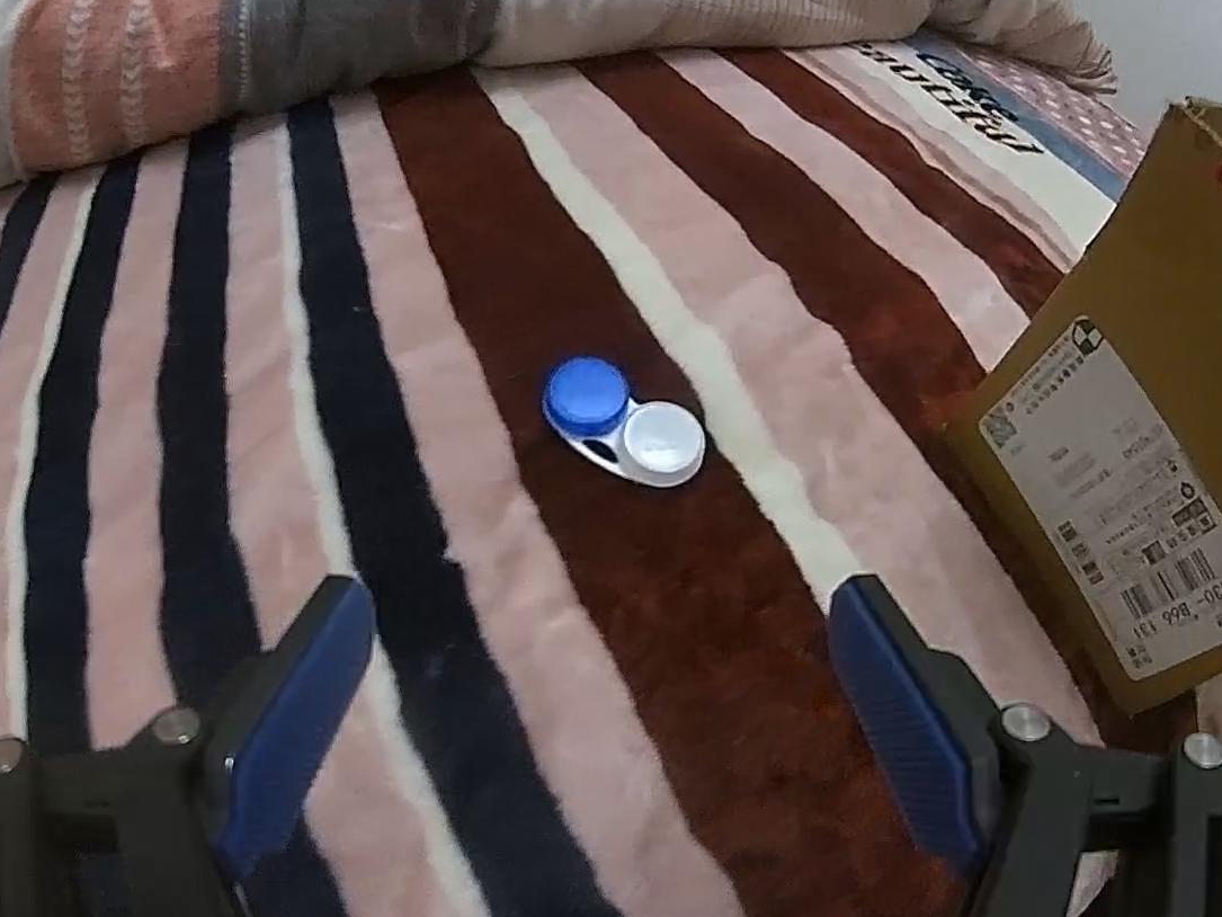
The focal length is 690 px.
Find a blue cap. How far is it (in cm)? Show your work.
Position in the image: (589, 393)
Edge pixels: (543, 397), (629, 397)
Apparent span = 629 - 543 = 86 px
Actual span ≈ 3.1 cm
Depth = focal length × actual span / apparent span = 690 × 3.1 / 86 = 24.9 cm
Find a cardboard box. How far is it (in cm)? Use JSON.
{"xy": [1145, 475], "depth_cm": 18.0}
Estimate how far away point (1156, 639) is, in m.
0.18
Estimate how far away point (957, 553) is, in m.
0.24
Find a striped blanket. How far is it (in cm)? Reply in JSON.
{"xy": [82, 424], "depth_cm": 23.4}
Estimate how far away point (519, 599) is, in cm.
21.3
